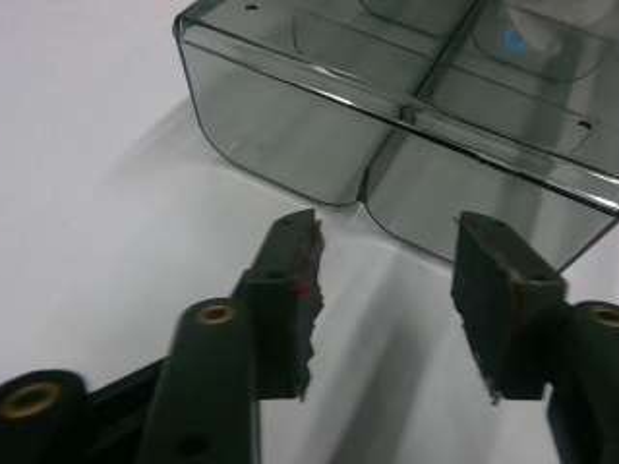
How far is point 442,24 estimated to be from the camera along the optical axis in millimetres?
202

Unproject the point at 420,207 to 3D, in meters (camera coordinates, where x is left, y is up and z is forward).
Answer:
(-0.032, 0.007, 0.119)

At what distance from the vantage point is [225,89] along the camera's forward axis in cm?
11.9

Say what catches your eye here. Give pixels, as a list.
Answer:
- box [442, 107]

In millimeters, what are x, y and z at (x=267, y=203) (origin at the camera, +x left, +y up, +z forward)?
(13, 9, 139)

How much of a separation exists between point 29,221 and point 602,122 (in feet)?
0.62

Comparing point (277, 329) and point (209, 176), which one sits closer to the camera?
point (277, 329)

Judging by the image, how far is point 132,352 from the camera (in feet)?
0.37

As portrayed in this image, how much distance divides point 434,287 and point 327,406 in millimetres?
47

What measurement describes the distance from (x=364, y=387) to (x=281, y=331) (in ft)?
0.15

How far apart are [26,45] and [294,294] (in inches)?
7.16

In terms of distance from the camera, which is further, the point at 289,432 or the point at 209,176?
the point at 209,176

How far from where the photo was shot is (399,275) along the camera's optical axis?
125 mm

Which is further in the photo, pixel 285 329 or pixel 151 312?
pixel 151 312

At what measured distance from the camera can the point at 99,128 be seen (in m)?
0.16

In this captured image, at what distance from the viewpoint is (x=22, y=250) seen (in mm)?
128

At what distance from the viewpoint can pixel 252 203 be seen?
0.14 meters

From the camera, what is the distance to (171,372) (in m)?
0.06
